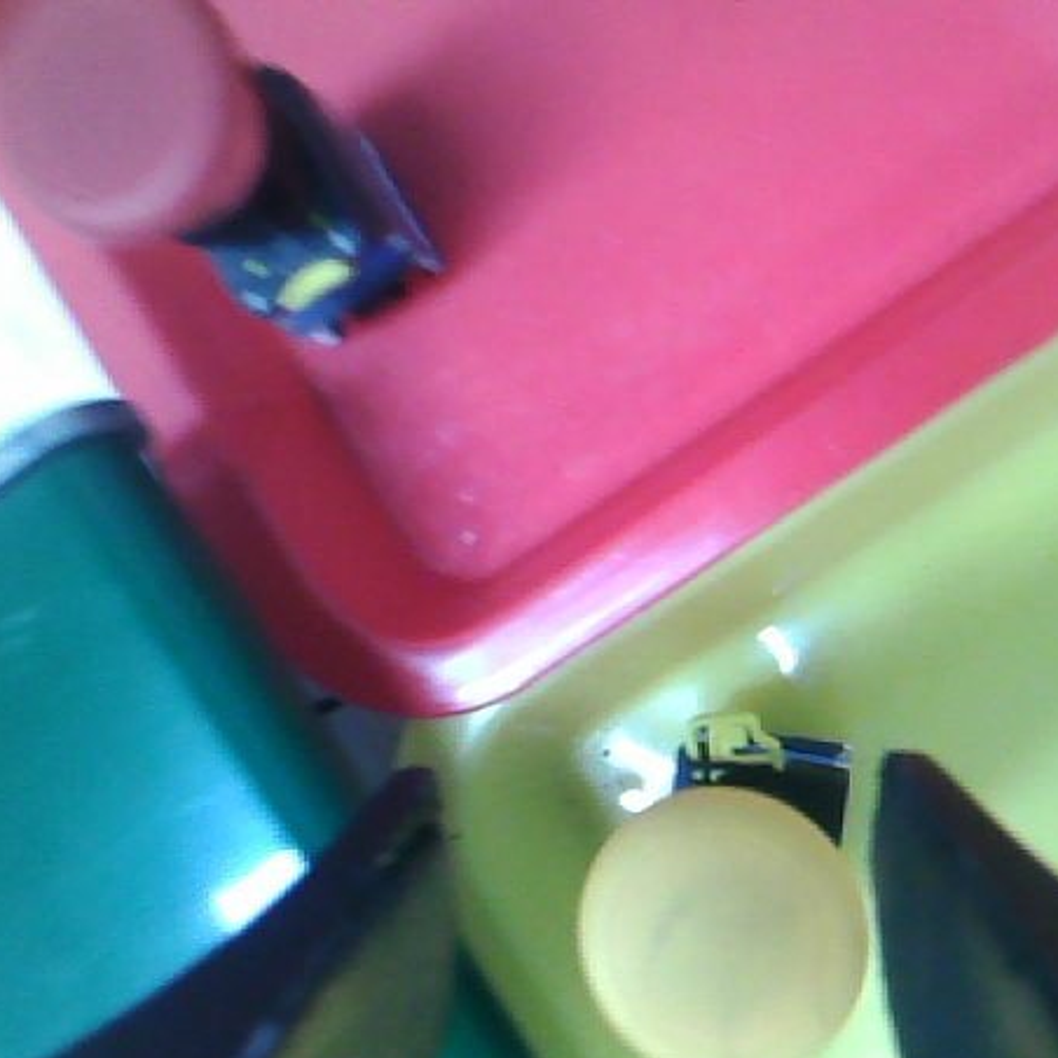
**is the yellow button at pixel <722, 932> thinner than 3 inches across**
Yep.

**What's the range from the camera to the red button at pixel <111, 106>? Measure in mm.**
160

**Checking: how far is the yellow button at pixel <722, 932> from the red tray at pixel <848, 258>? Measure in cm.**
12.7

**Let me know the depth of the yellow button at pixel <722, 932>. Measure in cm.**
15.0

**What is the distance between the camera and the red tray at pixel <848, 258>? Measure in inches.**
8.6

